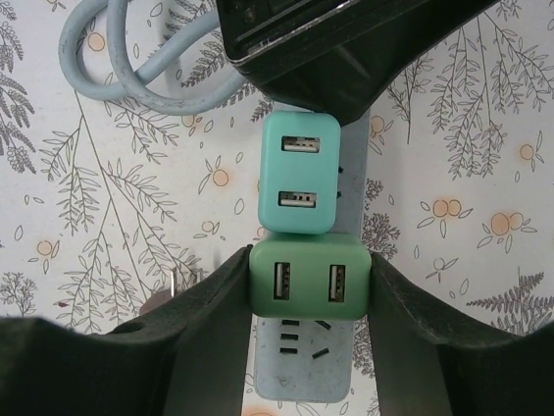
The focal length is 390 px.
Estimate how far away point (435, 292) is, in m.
0.221
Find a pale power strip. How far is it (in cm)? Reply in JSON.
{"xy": [299, 374], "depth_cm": 17.0}
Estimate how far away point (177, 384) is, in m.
0.065
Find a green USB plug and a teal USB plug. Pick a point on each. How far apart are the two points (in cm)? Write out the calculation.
Green USB plug: pixel (310, 284), depth ≈ 12.4 cm
Teal USB plug: pixel (299, 177), depth ≈ 12.3 cm
Offset across the image ≈ 3.4 cm
Depth offset = 12.4 − 12.3 = 0.1 cm
Straight-line distance = √(offset across the image² + depth offset²) = √(3.4² + 0.1²) = 3.4 cm
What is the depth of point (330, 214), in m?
0.124
